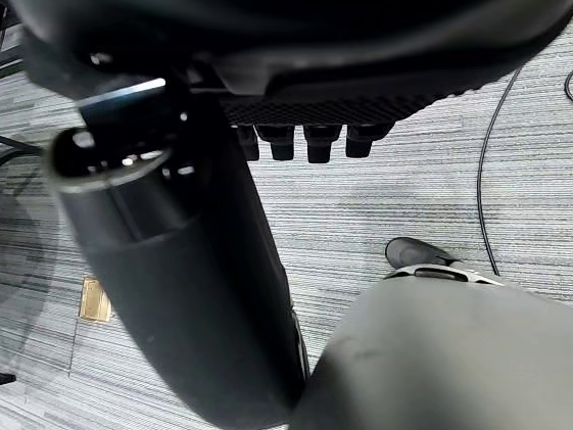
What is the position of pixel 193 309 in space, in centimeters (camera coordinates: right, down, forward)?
(-1.8, 1.9, 6.1)

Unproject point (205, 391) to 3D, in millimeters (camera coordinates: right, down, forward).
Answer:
(-18, 40, 69)

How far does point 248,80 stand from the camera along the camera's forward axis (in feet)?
0.19

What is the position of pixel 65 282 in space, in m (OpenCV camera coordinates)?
(-0.675, 0.207, 0.975)

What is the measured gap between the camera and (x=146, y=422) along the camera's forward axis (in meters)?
0.77

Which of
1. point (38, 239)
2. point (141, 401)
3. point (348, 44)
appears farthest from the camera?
point (38, 239)

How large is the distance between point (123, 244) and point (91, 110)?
0.077ft

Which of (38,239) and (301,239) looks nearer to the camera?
(301,239)

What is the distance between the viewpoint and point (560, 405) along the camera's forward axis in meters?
0.07

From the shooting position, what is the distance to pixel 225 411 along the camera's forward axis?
0.07 metres

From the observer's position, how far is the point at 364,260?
62.0cm

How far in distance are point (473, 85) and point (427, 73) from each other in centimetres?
1.2

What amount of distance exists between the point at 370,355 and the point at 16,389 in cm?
135.5

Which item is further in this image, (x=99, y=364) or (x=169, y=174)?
(x=99, y=364)

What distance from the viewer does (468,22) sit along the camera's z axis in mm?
49

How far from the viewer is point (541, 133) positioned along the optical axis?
0.53m

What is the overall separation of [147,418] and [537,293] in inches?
35.11

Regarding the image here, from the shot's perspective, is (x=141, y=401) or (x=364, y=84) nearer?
(x=364, y=84)

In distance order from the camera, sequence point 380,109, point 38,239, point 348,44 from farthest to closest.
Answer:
point 38,239
point 380,109
point 348,44

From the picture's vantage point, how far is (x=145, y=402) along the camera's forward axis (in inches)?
30.59

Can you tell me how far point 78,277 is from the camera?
95.7cm

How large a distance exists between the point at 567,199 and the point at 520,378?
596 millimetres

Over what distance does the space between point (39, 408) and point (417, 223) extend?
1188mm
